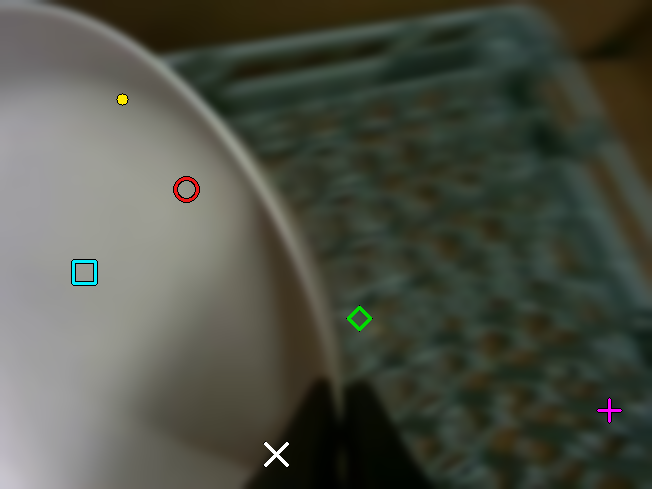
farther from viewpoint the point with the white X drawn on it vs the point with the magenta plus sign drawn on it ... the point with the magenta plus sign drawn on it
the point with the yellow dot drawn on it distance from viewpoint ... 4 inches
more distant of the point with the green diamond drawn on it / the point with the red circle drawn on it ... the point with the green diamond drawn on it
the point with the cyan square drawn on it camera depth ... 5 inches
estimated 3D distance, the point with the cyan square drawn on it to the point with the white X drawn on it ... 4 inches
